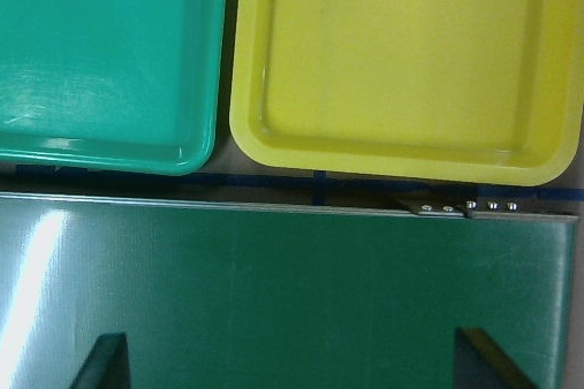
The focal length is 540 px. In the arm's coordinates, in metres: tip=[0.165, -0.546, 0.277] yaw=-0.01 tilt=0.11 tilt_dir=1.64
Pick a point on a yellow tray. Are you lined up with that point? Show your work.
Yellow tray: at (415, 8)
Going straight down, the gripper lands at: (269, 233)
Gap right in the picture ~ 0.119 m
Gap up in the picture ~ 0.167 m
Picture right, in the arm's axes = (cos(yaw), sin(yaw)) = (cos(-0.01), sin(-0.01)) = (1.000, -0.010)
Picture up, in the arm's axes = (-sin(yaw), cos(yaw)) = (0.010, 1.000)
Move = gap right * picture right + gap up * picture up = 0.119 * (1.000, -0.010) + 0.167 * (0.010, 1.000) = (0.121, 0.166) m
New position = tip + move = (0.165, -0.546) + (0.121, 0.166) = (0.286, -0.380) m
Length of the move = sqrt(0.121**2 + 0.166**2) = 0.205 m
Lined up (within 0.02 m)? 0.205 >= 0.02, so no
